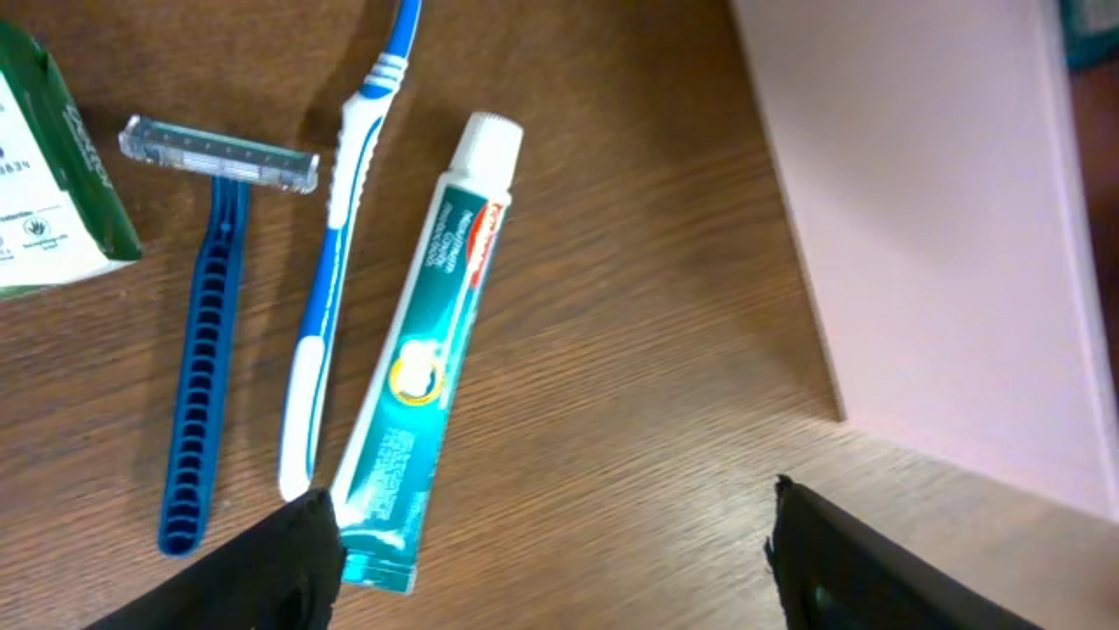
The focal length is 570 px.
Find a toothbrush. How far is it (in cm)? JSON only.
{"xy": [368, 105], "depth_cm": 15.7}
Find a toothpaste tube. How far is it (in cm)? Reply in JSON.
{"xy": [387, 469], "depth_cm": 16.2}
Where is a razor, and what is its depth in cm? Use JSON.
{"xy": [242, 163], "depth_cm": 14.1}
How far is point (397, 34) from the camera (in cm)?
15.9
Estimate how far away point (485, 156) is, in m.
0.159
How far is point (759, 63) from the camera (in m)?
0.201
